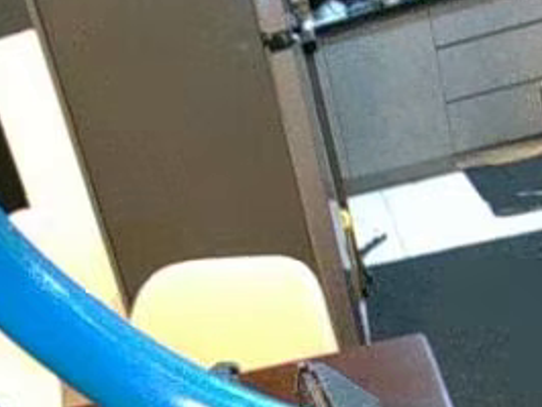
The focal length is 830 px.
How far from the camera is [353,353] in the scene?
0.687 meters

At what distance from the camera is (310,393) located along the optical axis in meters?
0.100

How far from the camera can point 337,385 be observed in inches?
3.96

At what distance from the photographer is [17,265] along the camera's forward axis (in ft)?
0.190
